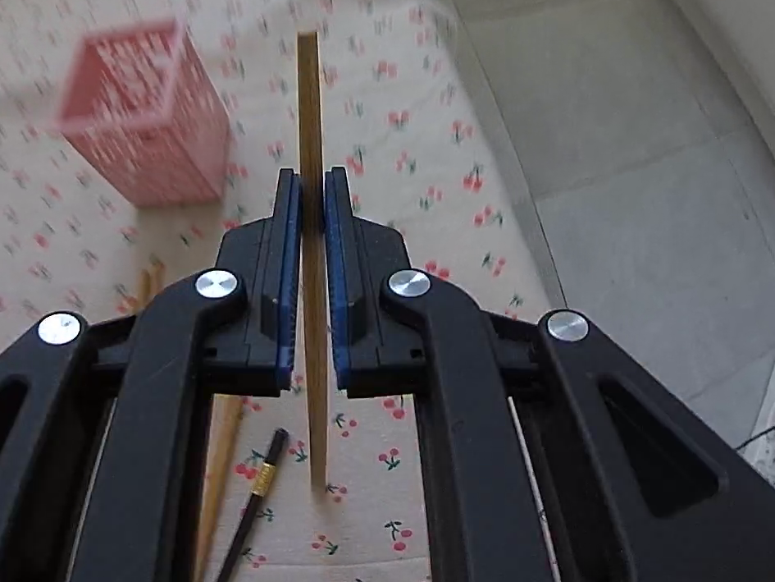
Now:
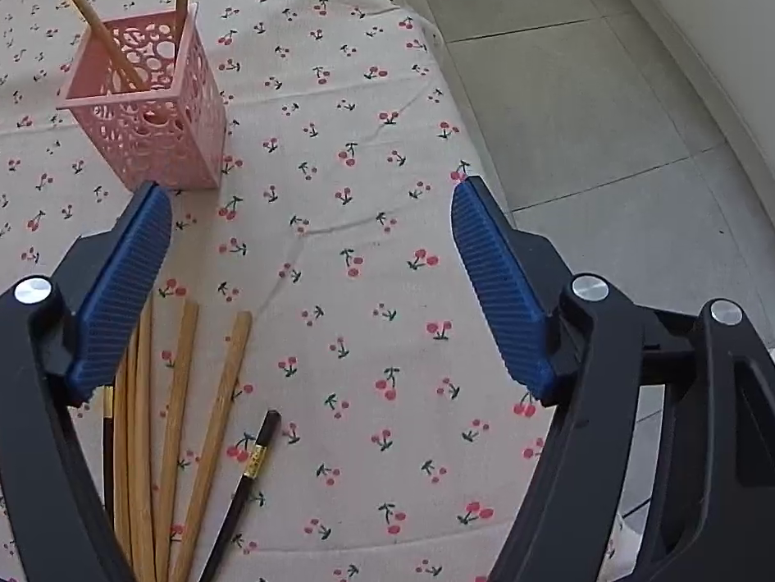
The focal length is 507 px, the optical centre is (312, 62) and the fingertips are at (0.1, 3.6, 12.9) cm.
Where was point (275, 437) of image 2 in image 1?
[283, 455]
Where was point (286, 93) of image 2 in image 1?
[292, 96]
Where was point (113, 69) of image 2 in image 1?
[109, 84]
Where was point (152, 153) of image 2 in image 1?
[149, 169]
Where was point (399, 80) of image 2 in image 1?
[410, 77]
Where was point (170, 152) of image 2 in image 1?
[167, 168]
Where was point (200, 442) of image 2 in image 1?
[209, 460]
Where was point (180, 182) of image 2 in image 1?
[181, 196]
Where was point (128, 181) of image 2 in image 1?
[130, 196]
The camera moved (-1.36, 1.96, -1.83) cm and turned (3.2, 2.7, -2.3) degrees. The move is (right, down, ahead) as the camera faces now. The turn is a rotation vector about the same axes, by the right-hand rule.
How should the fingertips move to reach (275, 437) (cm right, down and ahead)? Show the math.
Same point in image 1: (283, 455)
Lens distortion: too large to triangulate
Depth ≈ 21.1 cm
Right of the camera ≈ -1.9 cm
Down from the camera ≈ 19.6 cm
Offset = (right, down, depth) − fingertips = (-1.9, 19.6, 21.1) − (0.1, 3.6, 12.9) = (-2.0, 16.0, 8.2) cm
Between the fingers? no
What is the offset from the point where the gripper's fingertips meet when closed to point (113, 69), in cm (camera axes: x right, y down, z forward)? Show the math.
Same point in image 1: (109, 84)
Lens distortion: small
With the camera's turn undone = (109, 84) rotated by (-3.2, -2.7, 2.3) degrees = (79, 104)
Disparity in y = 104 − 69 = 35 px
Pixels from centre = 104 − 62 = 42 px
Depth = (focal length × move down − pixels from centre × move ahead) ÷ disparity = (507 × 1.96 − 42 × (-1.83)) ÷ 35 = (993.72 − (-76.86)) ÷ 35 = 1070.58 ÷ 35 = 30.6 cm
Right of the camera ≈ -12.7 cm
Down from the camera ≈ 0.5 cm
Offset = (right, down, depth) − fingertips = (-12.7, 0.5, 30.6) − (0.1, 3.6, 12.9) = (-12.8, -3.1, 17.7) cm
Between the fingers? no
